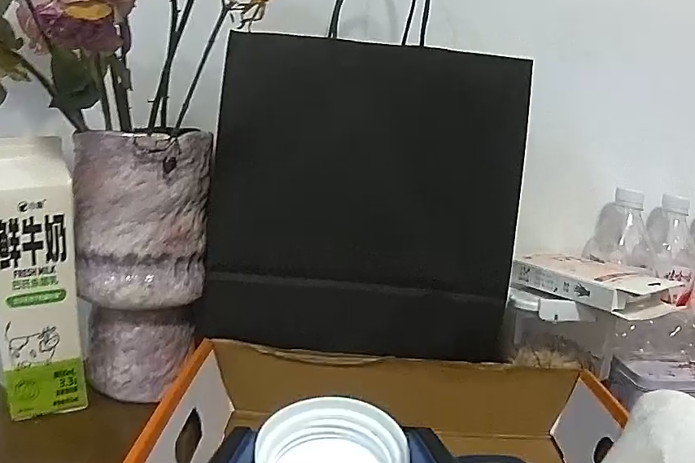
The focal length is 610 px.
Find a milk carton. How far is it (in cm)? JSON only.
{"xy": [27, 178], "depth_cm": 43.0}
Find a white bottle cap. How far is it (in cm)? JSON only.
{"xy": [330, 457], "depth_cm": 14.7}
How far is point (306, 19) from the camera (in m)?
0.545
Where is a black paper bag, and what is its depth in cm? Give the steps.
Location: (366, 182)
Edges: (348, 352), (380, 44)
Apparent size = √((380 - 348)² + (352 - 44)²) = 310 px
True size ≈ 25.6 cm
Distance = focal length · true size / apparent size = 610 · 25.6 / 310 = 50.4 cm
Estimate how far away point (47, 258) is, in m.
0.448
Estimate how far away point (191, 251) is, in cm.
50.0
